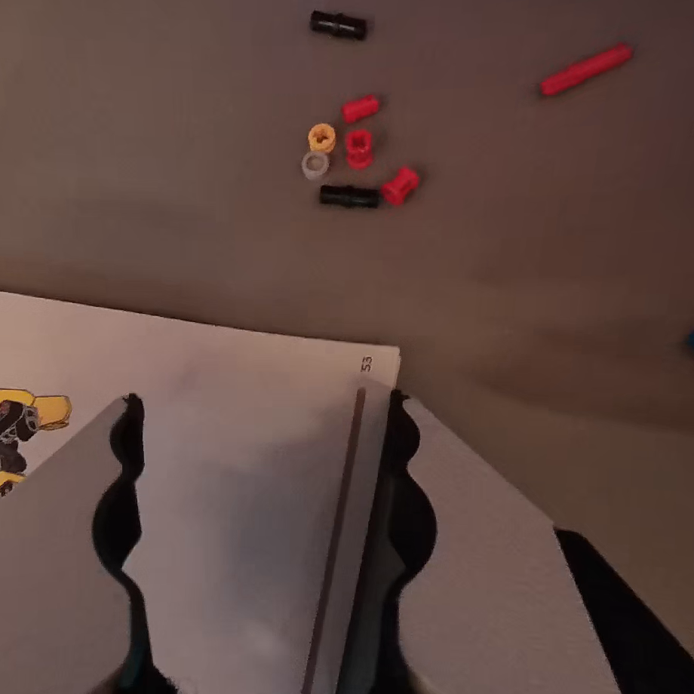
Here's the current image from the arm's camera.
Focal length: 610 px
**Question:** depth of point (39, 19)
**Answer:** Roughly 20.6 centimetres.

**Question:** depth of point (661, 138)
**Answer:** Roughly 18.4 centimetres.

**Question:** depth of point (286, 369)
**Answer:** Roughly 16.5 centimetres.

